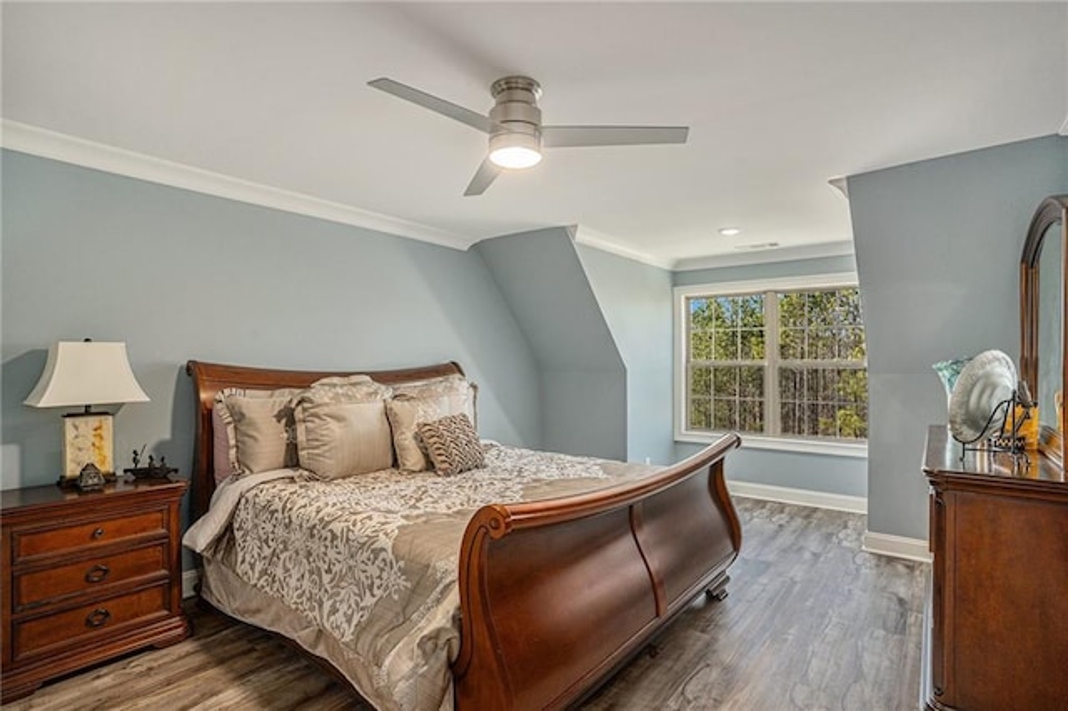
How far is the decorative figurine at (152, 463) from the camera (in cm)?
275.0
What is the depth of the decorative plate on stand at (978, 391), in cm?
216.0
